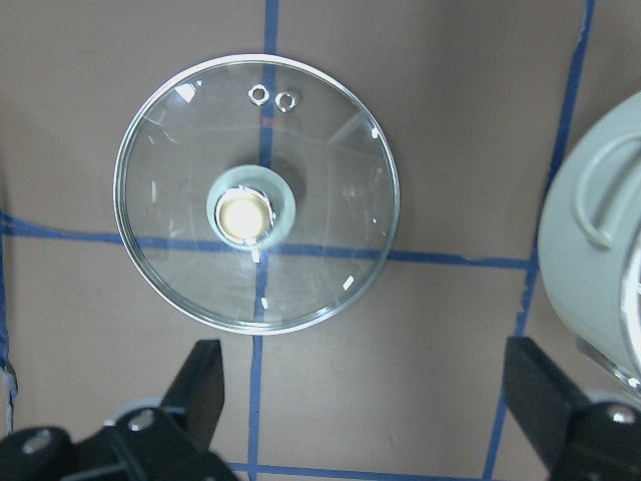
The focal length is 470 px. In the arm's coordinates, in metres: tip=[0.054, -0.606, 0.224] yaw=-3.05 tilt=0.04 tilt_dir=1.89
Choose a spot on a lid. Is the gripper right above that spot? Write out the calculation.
Lid: pixel (326, 215)
Going straight down, the gripper lands at: (346, 214)
Gap right in the picture: about -0.017 m
Gap up in the picture: about 0.000 m
Picture right, in the arm's axes = (cos(yaw), sin(yaw)) = (cos(-3.05), sin(-3.05)) = (-0.996, -0.091)
Picture up, in the arm's axes = (-sin(yaw), cos(yaw)) = (0.091, -0.996)
Move = gap right * picture right + gap up * picture up = -0.017 * (-0.996, -0.091) + 0.000 * (0.091, -0.996) = (0.017, 0.002) m
New position = tip + move = (0.054, -0.606) + (0.017, 0.002) = (0.071, -0.604) m
Length of the move = sqrt(0.017^2 + 0.002^2) = 0.017 m
Lined up (within 0.02 m)? 0.017 < 0.02, so yes
